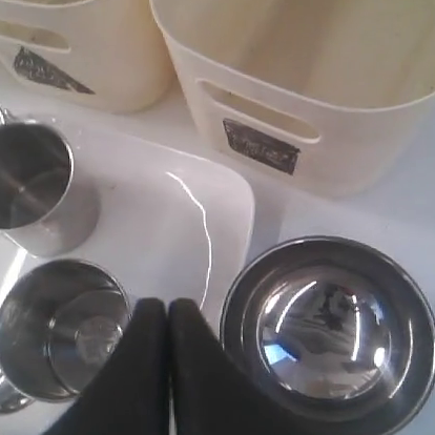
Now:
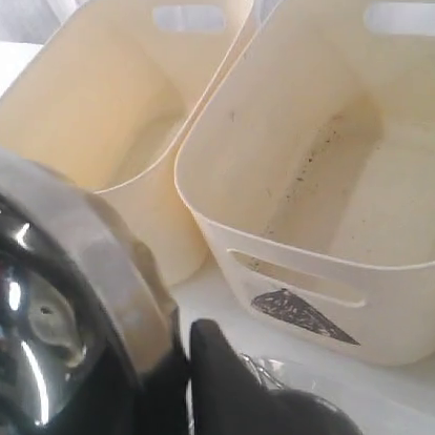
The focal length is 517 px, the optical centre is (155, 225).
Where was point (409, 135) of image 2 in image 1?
out of view
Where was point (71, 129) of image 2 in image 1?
out of view
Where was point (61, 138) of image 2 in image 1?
out of view
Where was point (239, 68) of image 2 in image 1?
out of view
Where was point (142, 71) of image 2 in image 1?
out of view
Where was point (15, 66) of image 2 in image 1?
out of view
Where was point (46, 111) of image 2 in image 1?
out of view
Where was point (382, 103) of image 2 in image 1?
out of view
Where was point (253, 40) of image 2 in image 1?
out of view
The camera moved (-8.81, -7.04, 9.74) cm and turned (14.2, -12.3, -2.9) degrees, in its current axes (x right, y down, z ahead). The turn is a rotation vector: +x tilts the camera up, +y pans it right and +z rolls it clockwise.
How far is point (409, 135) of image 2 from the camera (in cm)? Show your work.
In image 1: out of view, so can't triangulate
Depth by eye ≈ 47.7 cm
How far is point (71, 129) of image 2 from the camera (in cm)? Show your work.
In image 1: out of view, so can't triangulate
Depth by eye ≈ 49.9 cm
